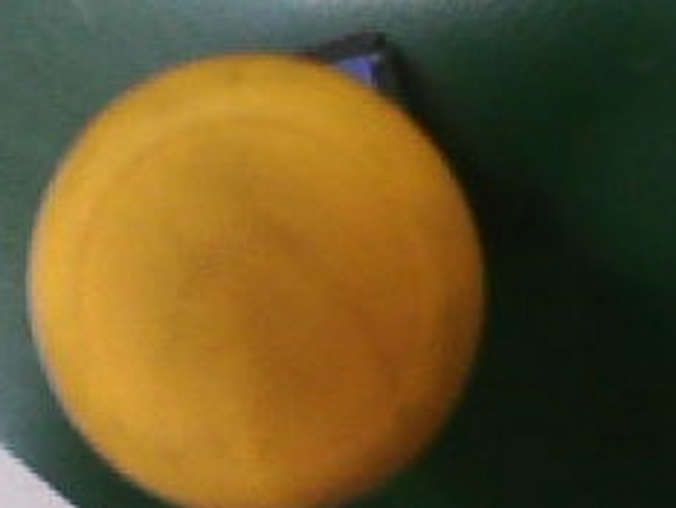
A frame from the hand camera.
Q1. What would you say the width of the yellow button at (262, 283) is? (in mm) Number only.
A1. 40

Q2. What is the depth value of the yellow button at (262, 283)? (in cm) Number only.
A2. 11.9

